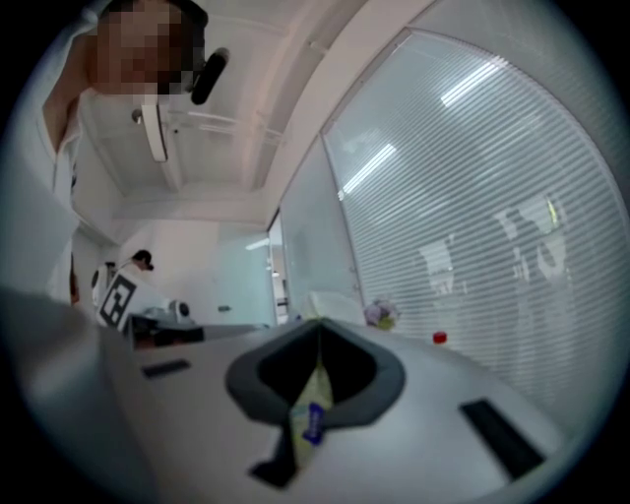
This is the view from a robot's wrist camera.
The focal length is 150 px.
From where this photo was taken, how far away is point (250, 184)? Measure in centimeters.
281.2 centimeters

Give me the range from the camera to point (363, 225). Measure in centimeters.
73.9 centimeters

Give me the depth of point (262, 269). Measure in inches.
92.3 inches

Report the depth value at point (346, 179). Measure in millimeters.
848 millimeters

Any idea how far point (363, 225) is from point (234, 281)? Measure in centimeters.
210.2 centimeters

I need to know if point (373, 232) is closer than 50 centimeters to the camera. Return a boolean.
false

